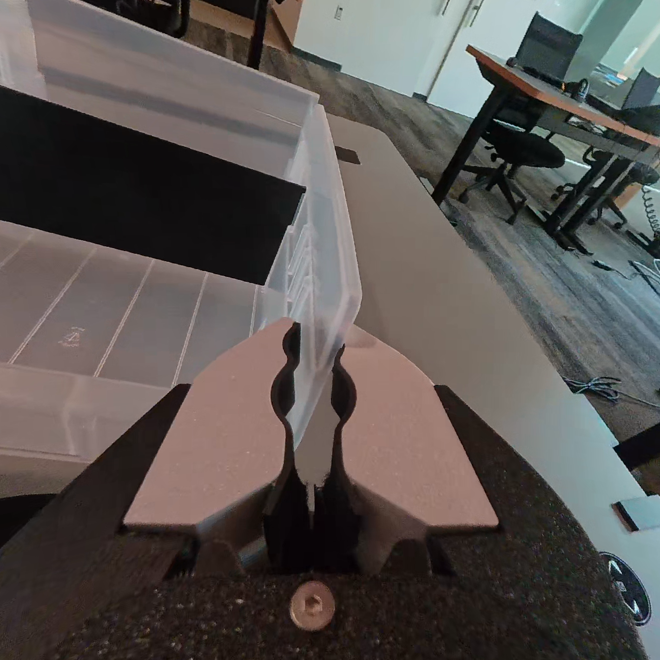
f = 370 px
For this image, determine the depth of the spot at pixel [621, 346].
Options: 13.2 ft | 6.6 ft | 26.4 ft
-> 6.6 ft
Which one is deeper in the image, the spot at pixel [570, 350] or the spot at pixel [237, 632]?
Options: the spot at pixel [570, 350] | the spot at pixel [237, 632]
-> the spot at pixel [570, 350]
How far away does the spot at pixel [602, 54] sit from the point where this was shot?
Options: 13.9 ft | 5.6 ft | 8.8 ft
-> 13.9 ft
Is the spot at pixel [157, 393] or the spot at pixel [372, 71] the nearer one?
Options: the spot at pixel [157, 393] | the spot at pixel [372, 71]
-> the spot at pixel [157, 393]
